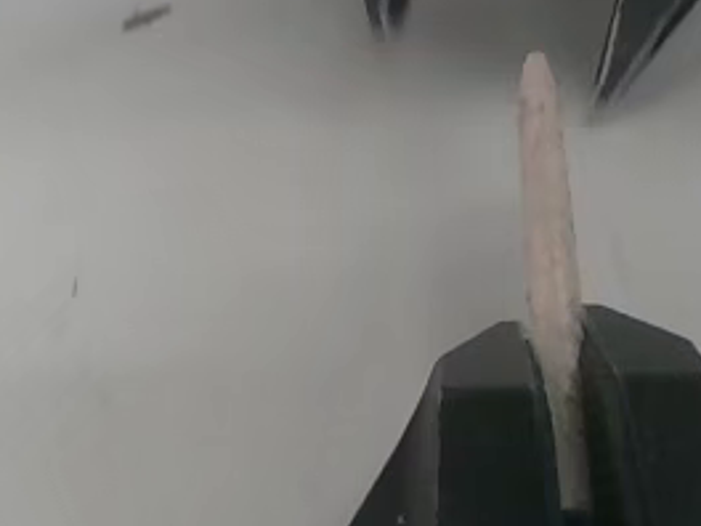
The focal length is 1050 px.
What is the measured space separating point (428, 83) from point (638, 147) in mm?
31

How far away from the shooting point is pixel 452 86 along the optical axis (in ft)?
0.47

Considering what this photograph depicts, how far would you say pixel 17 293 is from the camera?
13.7 cm

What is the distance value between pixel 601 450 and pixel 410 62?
0.284ft

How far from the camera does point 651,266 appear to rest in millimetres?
126

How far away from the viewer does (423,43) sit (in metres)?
0.15

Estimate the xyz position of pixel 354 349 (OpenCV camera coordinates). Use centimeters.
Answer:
(0.1, 1.0, 12.5)

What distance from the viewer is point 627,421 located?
7.1cm

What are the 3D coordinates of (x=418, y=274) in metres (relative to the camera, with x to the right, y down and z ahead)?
(0.009, 0.001, 0.129)

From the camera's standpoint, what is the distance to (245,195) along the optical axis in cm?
14.0

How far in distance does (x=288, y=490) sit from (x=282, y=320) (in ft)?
0.07

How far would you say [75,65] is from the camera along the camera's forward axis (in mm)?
158

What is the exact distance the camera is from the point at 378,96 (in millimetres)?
146

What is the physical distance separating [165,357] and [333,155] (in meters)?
0.04

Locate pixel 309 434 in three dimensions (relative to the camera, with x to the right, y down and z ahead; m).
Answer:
(-0.004, 0.019, 0.120)

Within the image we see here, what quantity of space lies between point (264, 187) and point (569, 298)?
5.6cm

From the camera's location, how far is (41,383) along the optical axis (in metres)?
0.13

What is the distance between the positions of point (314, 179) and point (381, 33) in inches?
1.06
